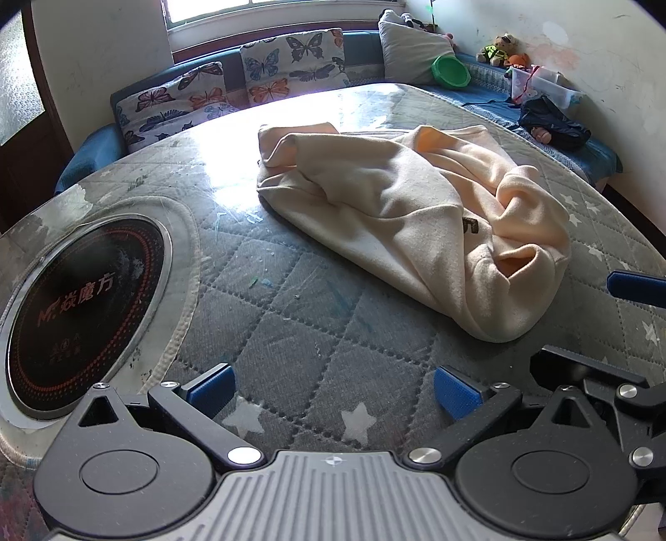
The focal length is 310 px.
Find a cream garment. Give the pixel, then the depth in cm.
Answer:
[416, 217], 19.3 cm

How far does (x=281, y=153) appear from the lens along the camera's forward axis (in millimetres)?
258

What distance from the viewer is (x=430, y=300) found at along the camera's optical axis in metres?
0.179

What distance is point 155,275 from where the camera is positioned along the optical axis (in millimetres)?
224

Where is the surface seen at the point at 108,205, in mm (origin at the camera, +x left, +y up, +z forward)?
(294, 112, 311)

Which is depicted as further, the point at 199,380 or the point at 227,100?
the point at 227,100

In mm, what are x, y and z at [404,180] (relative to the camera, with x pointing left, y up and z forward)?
(-51, 82, 216)

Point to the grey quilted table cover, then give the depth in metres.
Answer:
[291,316], 0.191 metres

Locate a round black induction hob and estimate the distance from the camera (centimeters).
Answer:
[79, 300], 21.4 centimeters

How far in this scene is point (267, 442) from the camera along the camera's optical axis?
142 millimetres

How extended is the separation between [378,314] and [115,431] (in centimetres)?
15.4

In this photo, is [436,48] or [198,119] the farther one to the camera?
[436,48]

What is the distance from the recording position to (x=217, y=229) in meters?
0.251

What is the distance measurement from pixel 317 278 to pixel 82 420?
16.5 cm

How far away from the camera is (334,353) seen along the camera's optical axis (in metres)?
0.173

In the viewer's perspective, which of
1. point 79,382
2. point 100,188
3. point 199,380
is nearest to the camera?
point 199,380

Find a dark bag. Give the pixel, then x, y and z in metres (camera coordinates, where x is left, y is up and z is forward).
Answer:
[553, 125], at (-1.018, 0.777, 1.020)

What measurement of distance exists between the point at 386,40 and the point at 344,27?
0.622 metres

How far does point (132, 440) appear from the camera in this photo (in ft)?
0.198

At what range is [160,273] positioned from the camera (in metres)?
0.224

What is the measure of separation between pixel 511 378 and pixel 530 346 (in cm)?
2.9
